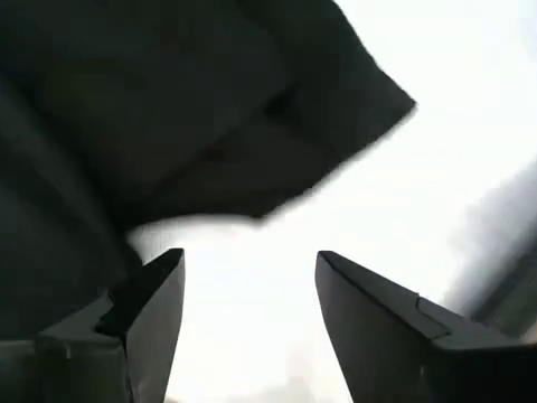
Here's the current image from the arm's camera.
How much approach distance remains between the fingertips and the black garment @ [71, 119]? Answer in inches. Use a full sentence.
The black garment @ [71, 119] lies ahead of the gripper tips, along the gripper axis, by 3.9 in.
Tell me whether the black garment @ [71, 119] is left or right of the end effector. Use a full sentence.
In the photo, the black garment @ [71, 119] is found to the left of the gripper.
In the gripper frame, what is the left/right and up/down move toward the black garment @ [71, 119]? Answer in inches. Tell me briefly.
It's 3.4 in to the left and 1.2 in up.
